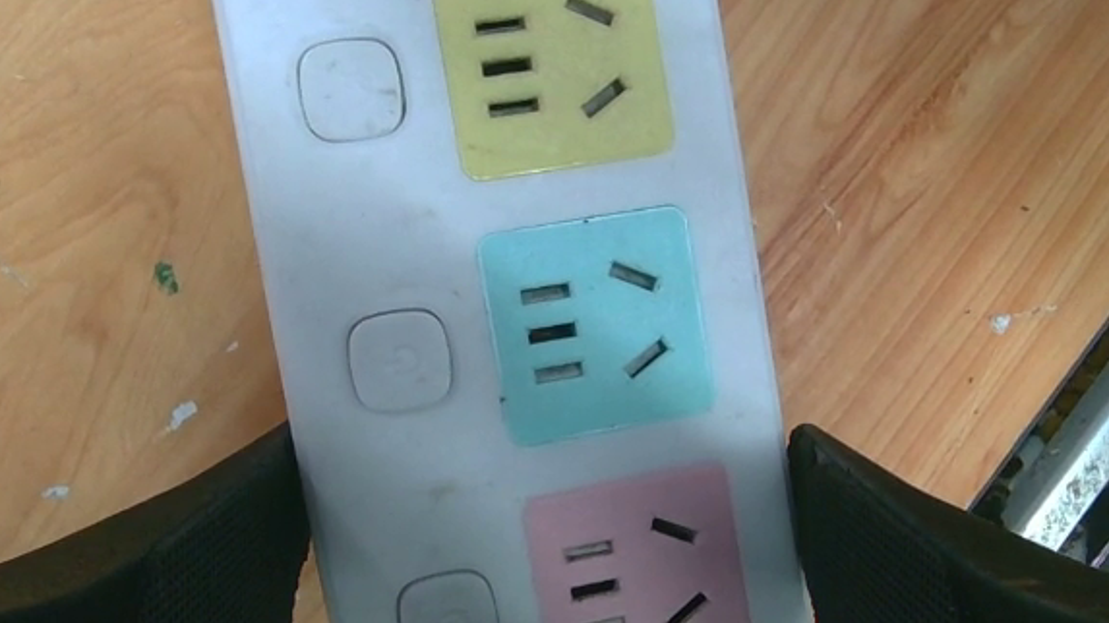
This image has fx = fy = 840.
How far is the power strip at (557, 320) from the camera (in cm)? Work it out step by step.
Physical size: about 7.5 cm
Edges: (281, 364), (761, 288)
Size in pixels = sqrt((761 - 281)^2 + (364 - 288)^2) = 486 px
Depth = focal length * physical size / size in pixels = 840 * 7.5 / 486 = 13.0 cm
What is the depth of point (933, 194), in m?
0.170
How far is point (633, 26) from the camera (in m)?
0.129
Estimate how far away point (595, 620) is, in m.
0.131
